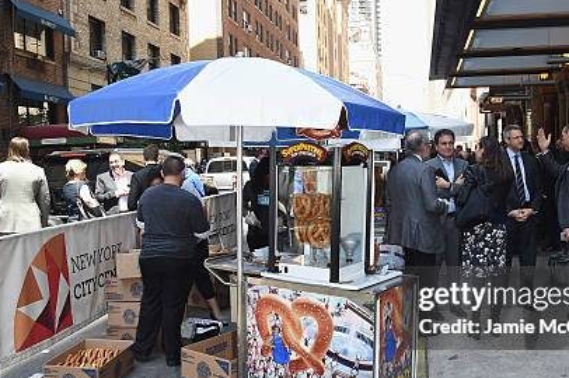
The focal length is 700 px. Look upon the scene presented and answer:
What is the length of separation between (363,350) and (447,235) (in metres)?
4.49

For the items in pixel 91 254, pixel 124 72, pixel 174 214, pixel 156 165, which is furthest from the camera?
pixel 124 72

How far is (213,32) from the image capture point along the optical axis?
53586 millimetres

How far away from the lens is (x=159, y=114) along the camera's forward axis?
4704 millimetres

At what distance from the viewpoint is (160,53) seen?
41309 millimetres

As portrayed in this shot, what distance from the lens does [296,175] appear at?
16.2ft

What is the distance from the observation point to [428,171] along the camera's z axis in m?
6.42

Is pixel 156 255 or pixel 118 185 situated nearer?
pixel 156 255

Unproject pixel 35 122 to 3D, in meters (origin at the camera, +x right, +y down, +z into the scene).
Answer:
(-9.55, -2.55, 27.83)

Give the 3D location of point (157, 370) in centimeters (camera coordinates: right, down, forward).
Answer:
(-111, 159, 620)

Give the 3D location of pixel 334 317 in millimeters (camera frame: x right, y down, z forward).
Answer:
(316, 814, 4436)

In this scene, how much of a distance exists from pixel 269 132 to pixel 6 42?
857 inches

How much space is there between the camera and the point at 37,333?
5.91m

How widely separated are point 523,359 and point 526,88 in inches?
892

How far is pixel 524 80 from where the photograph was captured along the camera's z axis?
2369 cm

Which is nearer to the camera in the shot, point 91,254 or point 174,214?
point 174,214

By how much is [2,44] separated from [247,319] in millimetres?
24014

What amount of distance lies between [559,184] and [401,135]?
2.71m

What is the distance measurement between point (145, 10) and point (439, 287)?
3475cm

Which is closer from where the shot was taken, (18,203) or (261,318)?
(261,318)

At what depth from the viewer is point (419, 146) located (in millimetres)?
6844

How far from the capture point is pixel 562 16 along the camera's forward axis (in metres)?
14.0

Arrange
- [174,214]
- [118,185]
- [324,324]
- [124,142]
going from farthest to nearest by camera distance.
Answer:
[124,142] → [118,185] → [174,214] → [324,324]
